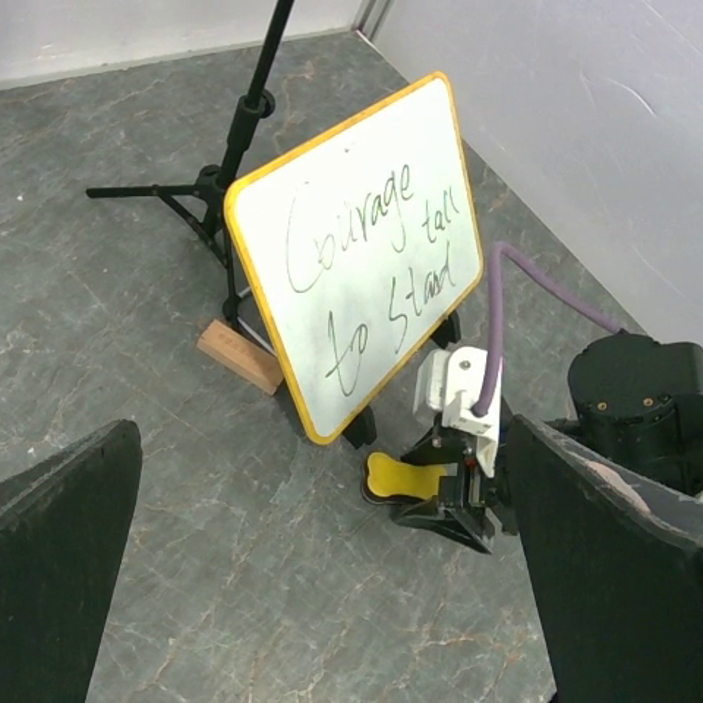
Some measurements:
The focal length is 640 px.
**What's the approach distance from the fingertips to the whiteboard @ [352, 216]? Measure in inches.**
About 12.3 inches.

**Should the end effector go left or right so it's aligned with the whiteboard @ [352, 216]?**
Right.

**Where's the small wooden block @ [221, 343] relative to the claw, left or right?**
Left.

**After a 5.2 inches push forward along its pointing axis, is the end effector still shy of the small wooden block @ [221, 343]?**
Yes.

